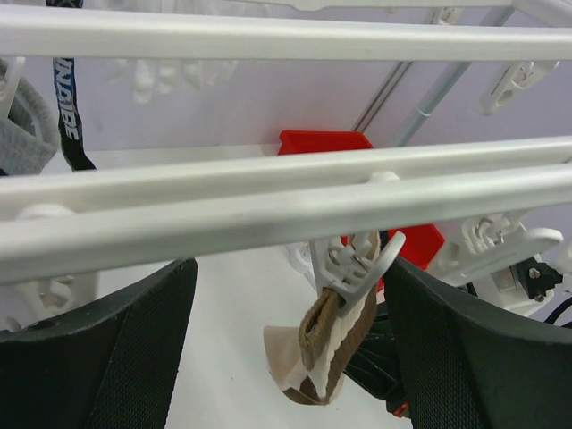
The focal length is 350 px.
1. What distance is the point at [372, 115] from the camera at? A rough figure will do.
1016 mm
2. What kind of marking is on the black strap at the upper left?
White lettering
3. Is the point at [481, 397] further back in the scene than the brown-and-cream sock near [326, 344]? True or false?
false
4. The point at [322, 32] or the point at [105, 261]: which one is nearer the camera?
the point at [105, 261]
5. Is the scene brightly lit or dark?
The scene is brightly lit, with a pale background.
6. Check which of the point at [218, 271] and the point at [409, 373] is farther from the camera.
the point at [218, 271]
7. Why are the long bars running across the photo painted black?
The long bars are actually white, not black.
